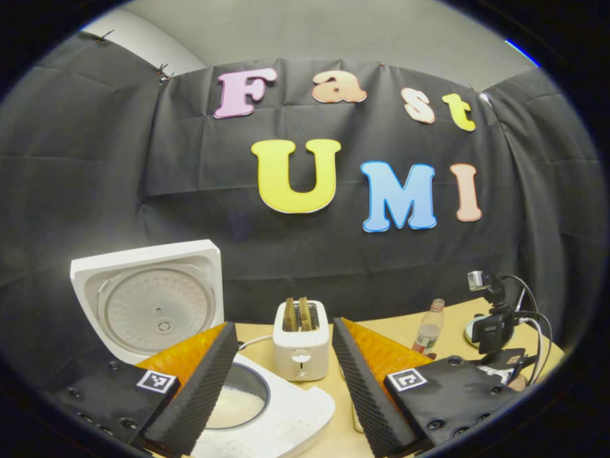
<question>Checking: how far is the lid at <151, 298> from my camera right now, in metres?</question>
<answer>0.267 m</answer>
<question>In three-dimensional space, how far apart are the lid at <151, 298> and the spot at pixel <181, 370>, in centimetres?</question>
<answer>26.9 cm</answer>
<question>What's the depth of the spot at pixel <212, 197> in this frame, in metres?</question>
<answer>0.821 m</answer>
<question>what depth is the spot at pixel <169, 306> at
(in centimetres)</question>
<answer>30.1 cm</answer>
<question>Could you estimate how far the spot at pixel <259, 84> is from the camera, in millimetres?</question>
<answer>807 mm</answer>
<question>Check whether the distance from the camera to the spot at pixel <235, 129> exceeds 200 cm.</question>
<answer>no</answer>
